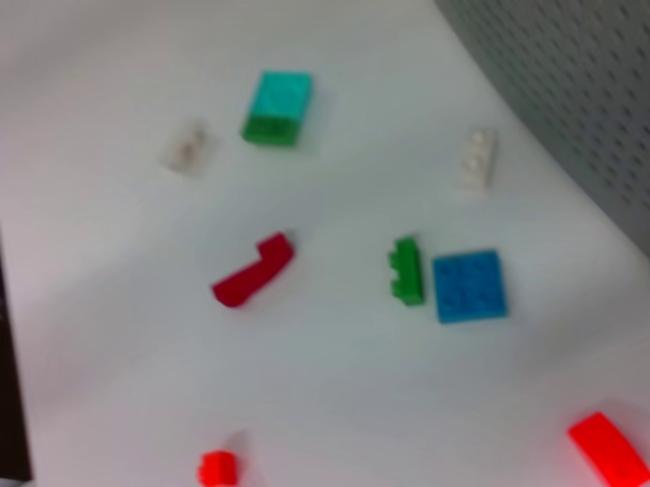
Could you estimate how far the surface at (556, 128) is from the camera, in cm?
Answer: About 28.2 centimetres.
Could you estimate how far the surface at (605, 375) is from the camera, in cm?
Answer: About 27.0 centimetres.
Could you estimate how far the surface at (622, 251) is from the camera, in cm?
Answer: About 29.0 centimetres.
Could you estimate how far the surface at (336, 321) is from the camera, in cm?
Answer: About 31.8 centimetres.
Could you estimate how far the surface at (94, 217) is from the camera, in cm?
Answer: About 39.7 centimetres.
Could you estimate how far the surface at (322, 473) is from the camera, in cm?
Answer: About 28.8 centimetres.
